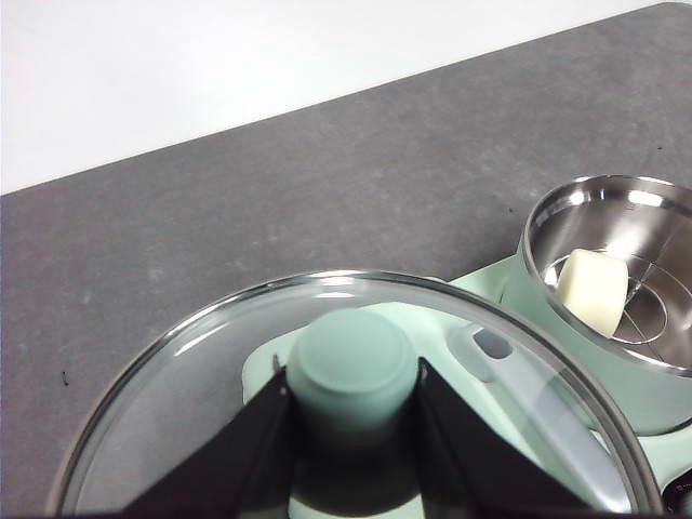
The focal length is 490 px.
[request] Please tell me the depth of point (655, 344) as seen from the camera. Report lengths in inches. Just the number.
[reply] 14.1
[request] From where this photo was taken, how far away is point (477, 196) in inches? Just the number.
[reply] 21.6
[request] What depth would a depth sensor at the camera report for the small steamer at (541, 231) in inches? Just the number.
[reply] 13.2
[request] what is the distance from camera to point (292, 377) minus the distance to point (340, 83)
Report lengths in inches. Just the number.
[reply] -22.1
